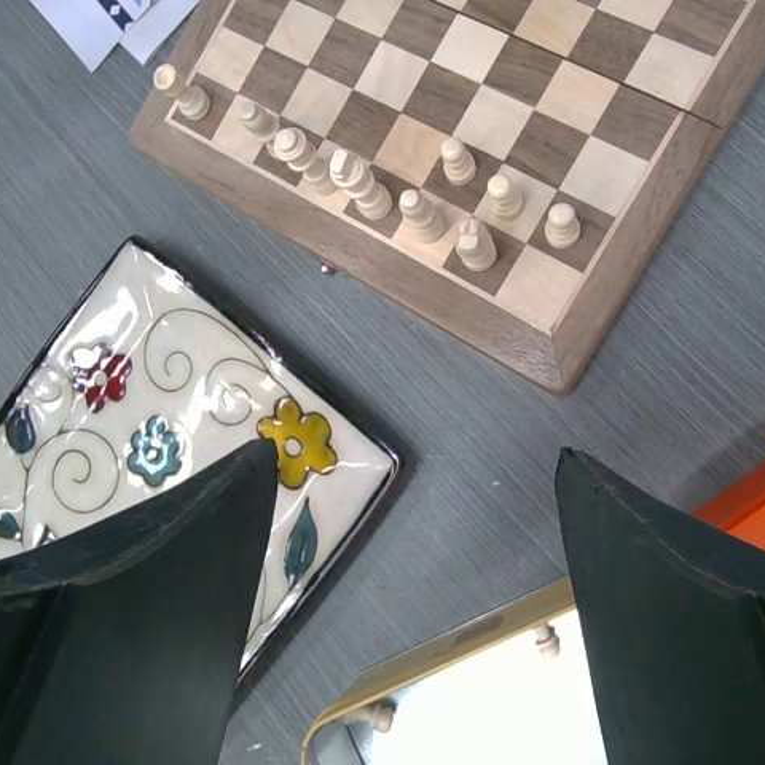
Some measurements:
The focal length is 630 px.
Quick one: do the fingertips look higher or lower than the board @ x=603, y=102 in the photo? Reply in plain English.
In the photo, the fingertips appear lower than the board @ x=603, y=102.

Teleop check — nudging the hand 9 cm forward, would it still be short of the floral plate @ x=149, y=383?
yes

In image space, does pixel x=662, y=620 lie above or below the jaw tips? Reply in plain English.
Pixel x=662, y=620 appears below the jaw tips in the frame.

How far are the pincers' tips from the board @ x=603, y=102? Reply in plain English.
About 22.8 cm from the board @ x=603, y=102.

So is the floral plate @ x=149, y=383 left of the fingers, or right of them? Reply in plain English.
Left, no doubt.

